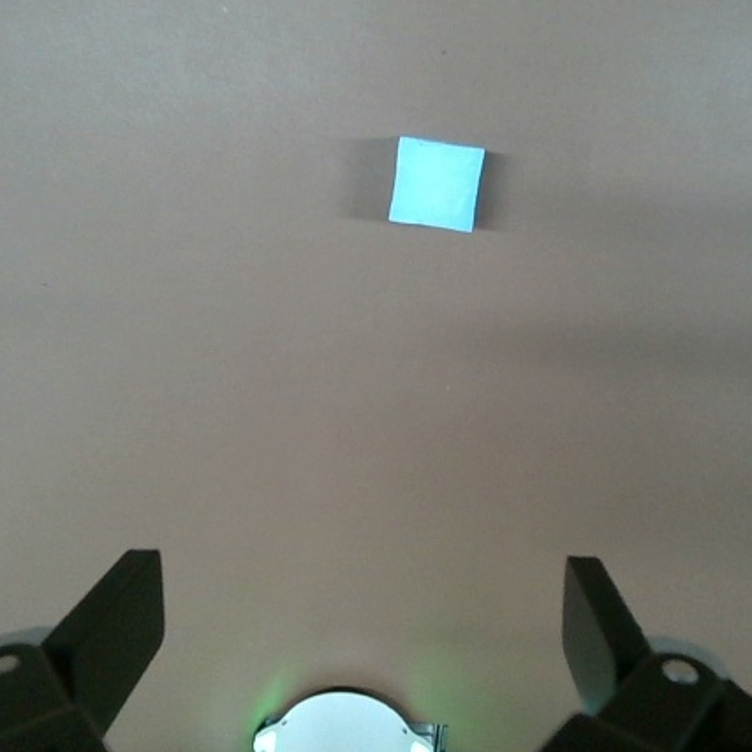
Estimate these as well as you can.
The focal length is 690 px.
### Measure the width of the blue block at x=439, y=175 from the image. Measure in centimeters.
about 5.9 cm

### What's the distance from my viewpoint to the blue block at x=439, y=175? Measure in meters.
about 0.481 m

